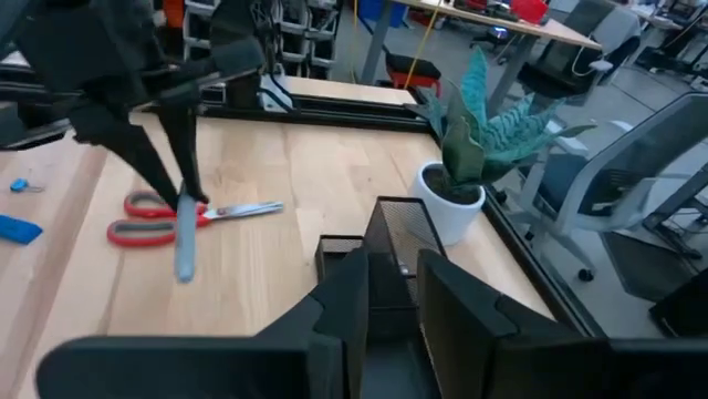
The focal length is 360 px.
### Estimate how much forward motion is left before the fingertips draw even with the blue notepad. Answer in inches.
About 8.6 inches, forward only.

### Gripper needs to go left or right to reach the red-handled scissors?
I'd say left.

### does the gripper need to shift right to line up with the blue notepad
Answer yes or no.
no

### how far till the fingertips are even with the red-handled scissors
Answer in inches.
That'd be 9.9 inches.

